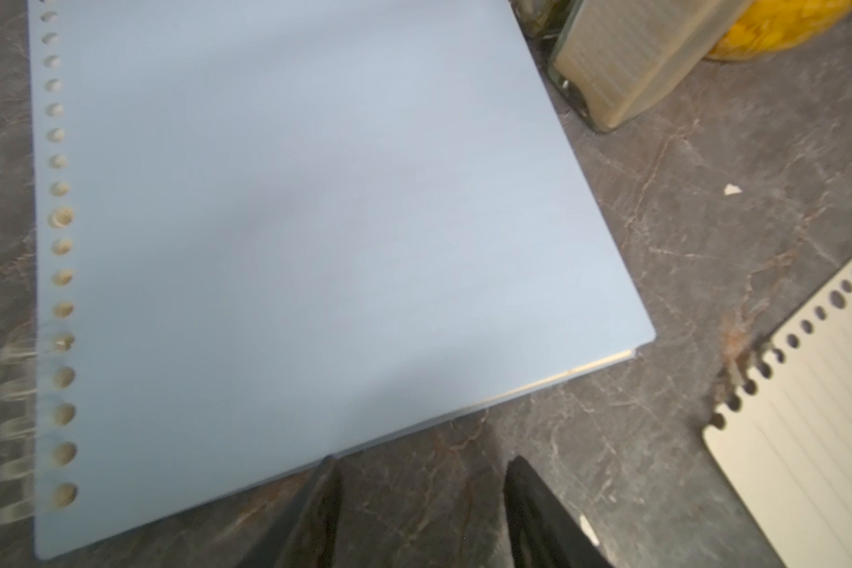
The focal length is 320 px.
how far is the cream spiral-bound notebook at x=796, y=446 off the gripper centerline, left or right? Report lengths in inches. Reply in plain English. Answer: Compared with the fingertips, the cream spiral-bound notebook at x=796, y=446 sits off to the side by 5.2 inches right.
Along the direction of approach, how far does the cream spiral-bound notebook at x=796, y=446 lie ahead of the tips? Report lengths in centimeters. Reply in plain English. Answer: Along the gripper's pointing direction, the cream spiral-bound notebook at x=796, y=446 lies ahead of the fingertips by 1.4 centimeters.
